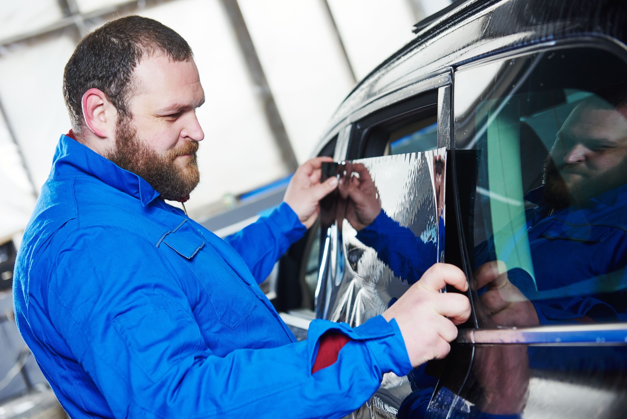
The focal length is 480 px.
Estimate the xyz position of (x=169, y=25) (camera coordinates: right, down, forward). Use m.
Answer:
(-1.84, -2.35, 6.08)

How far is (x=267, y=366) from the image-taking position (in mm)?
868

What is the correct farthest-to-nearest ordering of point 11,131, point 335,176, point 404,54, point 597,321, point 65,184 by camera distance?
point 11,131 → point 335,176 → point 404,54 → point 65,184 → point 597,321

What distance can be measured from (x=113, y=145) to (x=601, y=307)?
45.0 inches

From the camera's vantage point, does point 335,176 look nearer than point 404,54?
No

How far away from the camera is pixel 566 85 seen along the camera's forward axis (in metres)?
1.20

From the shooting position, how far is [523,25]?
0.81 metres

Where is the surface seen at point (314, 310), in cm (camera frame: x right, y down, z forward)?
(0, 46, 218)

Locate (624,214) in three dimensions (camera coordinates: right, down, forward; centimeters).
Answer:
(66, 1, 100)

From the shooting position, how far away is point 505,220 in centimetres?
99

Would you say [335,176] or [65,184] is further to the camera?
[335,176]

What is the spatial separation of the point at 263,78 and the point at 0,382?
16.4ft

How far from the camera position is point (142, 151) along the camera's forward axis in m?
1.22

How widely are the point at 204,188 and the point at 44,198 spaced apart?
538 cm

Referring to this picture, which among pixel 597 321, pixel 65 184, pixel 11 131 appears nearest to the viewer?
pixel 597 321

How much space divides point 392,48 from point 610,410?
257 inches

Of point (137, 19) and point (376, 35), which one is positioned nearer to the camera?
point (137, 19)

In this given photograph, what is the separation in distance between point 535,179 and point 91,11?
636cm

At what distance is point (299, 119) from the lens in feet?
21.8

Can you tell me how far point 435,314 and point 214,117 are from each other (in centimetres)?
592

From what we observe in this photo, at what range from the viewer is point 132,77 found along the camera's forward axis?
3.83ft

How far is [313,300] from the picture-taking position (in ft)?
7.48

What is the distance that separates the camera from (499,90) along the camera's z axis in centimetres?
98
